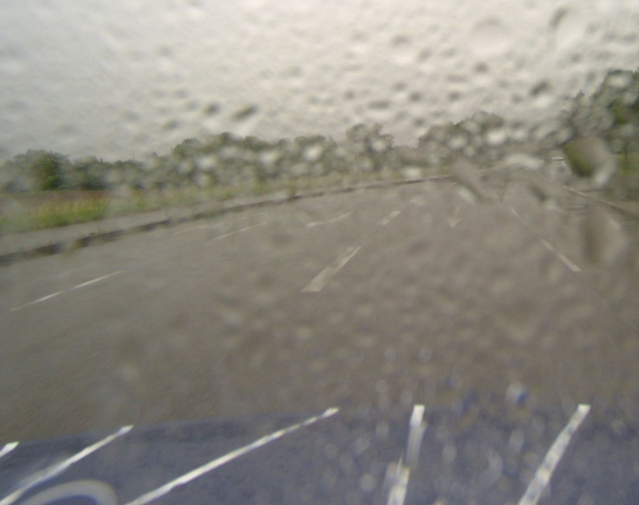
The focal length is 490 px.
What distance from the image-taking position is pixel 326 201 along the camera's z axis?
21.4m

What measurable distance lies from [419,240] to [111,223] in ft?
32.8

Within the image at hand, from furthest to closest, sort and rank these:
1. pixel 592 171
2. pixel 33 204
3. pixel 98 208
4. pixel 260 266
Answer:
pixel 592 171 > pixel 98 208 > pixel 33 204 > pixel 260 266

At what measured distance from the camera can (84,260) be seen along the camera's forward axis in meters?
10.9

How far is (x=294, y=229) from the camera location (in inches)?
508

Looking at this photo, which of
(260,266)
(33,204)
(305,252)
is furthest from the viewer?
(33,204)

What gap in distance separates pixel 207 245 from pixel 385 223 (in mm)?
4259

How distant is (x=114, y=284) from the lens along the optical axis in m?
8.37

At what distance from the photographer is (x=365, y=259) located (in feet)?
27.4

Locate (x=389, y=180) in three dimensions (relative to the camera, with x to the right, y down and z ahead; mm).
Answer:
(5103, -5032, 33898)

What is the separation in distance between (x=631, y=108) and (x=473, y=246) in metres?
45.5

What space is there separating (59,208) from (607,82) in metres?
57.5

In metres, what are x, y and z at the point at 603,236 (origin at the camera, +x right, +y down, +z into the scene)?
(5.84, -0.25, 9.20)

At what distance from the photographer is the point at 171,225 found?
15.9 meters

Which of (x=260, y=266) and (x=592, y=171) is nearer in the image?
(x=260, y=266)

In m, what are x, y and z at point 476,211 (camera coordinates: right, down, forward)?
(4.79, -1.20, 14.22)

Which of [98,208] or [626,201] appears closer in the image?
[626,201]

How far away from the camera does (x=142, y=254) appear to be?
10796 millimetres

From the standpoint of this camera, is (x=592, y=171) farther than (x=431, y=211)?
Yes

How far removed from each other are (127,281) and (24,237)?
6881 mm

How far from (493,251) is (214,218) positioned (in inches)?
450

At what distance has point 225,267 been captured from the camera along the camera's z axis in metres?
8.74

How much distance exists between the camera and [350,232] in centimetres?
1152
